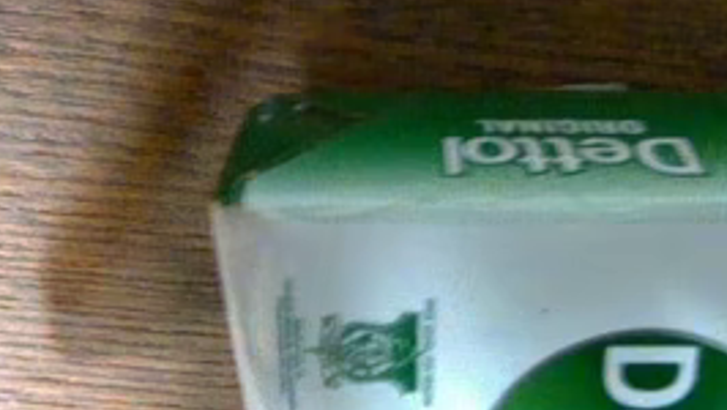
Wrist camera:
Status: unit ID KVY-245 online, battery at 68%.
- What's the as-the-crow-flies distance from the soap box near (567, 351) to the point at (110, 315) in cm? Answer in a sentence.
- The soap box near (567, 351) and the point at (110, 315) are 5.8 centimetres apart.
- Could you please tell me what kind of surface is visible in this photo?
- A brown wood-grain surface
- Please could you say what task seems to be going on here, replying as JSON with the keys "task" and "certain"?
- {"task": "possibly approaching or inspecting a packaged item", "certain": false}
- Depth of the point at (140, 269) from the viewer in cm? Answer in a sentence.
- The image puts the point at (140, 269) at a depth of 10.4 centimetres.
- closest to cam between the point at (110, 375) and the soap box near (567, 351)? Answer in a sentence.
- Checking the point at (110, 375) against the soap box near (567, 351), the one with less depth is the soap box near (567, 351).
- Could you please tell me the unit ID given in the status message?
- The unit ID is KVY-245.
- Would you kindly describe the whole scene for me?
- A green and white Dettol package is seen close up, with its lettering upside down and part of it cut off by the edge of the photo. A green crest is printed on its pale face, beside part of a dark green rounded shape with a white letter D. The background is brown with a wood-like grain, and a soft shadow falls on the left.
